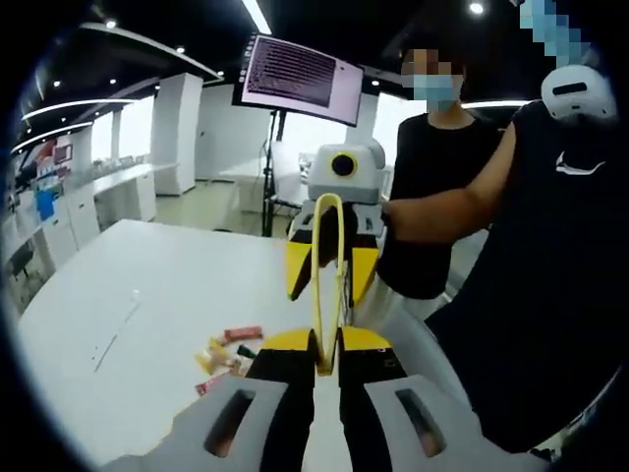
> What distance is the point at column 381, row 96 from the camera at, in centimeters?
Roughly 372 cm
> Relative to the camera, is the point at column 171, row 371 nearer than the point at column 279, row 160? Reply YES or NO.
YES
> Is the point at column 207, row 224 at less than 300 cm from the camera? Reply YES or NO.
YES
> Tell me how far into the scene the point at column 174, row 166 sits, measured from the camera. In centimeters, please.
Roughly 302 cm
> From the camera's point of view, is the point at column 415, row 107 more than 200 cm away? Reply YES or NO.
YES
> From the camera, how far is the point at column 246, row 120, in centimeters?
Roughly 390 cm
